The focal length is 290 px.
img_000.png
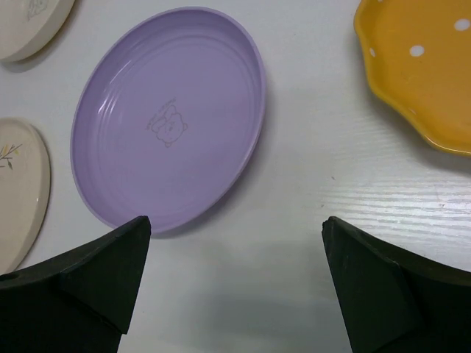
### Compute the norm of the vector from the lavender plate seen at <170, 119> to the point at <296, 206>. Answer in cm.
About 13.9 cm

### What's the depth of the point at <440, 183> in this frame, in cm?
About 16.8 cm

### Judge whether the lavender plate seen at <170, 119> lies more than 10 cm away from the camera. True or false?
True

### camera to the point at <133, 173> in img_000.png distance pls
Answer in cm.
About 26.4 cm

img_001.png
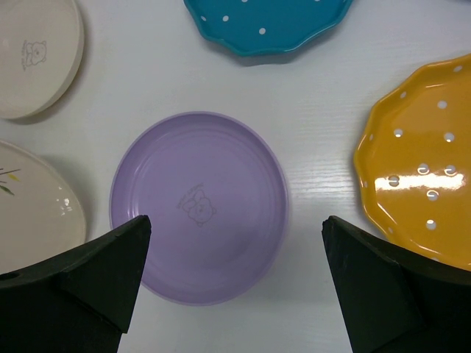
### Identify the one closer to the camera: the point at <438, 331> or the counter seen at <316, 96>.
The point at <438, 331>

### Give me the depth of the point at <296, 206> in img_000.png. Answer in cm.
About 20.1 cm

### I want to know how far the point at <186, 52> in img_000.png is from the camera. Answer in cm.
About 26.5 cm

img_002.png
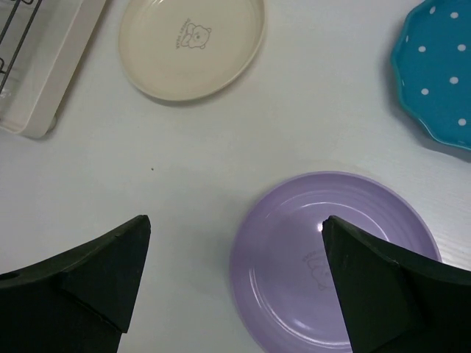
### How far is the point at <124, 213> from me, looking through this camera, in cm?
About 36.2 cm

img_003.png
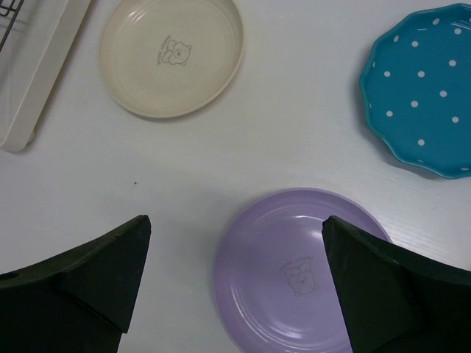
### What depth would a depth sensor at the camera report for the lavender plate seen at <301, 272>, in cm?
About 32.5 cm

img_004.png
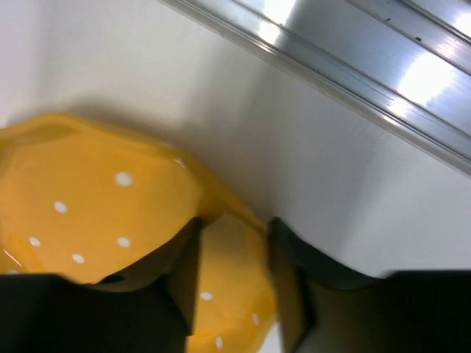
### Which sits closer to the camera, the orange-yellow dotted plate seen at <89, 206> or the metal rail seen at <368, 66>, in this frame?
The metal rail

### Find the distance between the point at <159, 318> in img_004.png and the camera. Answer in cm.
About 6.4 cm

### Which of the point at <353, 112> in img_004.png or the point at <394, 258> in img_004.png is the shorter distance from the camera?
The point at <353, 112> in img_004.png

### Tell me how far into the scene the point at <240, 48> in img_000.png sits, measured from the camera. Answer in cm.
About 23.6 cm

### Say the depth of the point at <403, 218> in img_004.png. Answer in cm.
About 13.4 cm

